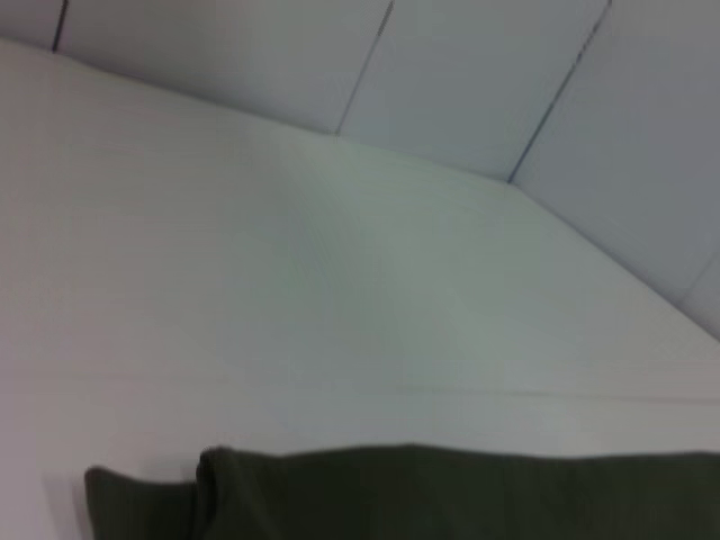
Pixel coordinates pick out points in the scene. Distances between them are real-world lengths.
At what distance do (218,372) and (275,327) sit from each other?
3.10 inches

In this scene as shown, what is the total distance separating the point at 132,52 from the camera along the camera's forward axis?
2.767 ft

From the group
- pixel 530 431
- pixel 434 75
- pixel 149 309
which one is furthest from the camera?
pixel 434 75

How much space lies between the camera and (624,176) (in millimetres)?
1082

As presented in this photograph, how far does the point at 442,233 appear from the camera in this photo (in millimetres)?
839

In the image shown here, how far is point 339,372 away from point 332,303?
9.7cm

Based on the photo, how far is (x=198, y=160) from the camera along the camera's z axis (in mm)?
715

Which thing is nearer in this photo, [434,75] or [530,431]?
[530,431]

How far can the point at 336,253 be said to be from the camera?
0.652m

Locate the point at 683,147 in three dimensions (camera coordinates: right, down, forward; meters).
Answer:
(0.481, -0.185, 1.009)

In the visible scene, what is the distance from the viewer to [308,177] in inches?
32.02

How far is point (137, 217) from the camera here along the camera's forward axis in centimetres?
54.9

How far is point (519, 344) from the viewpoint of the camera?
0.641 m

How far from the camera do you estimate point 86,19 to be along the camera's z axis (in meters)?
0.803

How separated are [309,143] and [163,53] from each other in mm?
215

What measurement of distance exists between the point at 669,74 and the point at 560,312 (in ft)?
1.619

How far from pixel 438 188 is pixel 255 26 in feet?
1.113

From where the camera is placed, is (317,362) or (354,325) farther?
(354,325)

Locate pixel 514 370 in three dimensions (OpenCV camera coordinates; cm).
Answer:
(13.9, 8.3, 59.2)

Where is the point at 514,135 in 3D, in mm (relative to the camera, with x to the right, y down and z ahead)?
(280, -242, 1195)

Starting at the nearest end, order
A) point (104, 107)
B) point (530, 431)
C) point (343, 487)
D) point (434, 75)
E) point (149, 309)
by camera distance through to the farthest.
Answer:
point (343, 487) < point (149, 309) < point (530, 431) < point (104, 107) < point (434, 75)

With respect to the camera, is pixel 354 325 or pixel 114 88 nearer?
pixel 354 325

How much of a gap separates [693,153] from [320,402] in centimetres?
80.3
